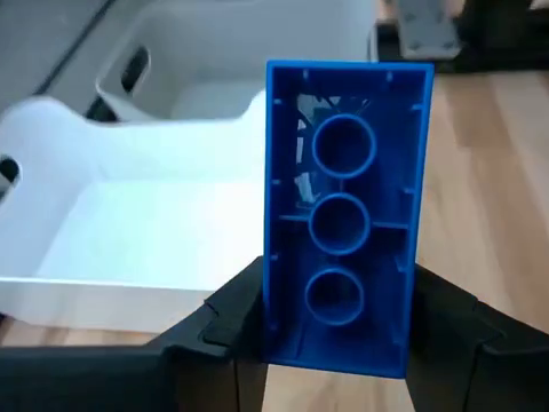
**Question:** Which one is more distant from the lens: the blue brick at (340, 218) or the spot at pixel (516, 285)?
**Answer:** the spot at pixel (516, 285)

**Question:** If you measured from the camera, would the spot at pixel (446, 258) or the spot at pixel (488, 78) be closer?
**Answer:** the spot at pixel (446, 258)

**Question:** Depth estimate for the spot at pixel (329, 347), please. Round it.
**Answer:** approximately 8 centimeters

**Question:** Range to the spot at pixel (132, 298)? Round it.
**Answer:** approximately 17 centimeters

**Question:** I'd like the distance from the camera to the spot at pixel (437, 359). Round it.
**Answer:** approximately 7 centimeters

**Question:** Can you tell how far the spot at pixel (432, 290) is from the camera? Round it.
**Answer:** approximately 8 centimeters

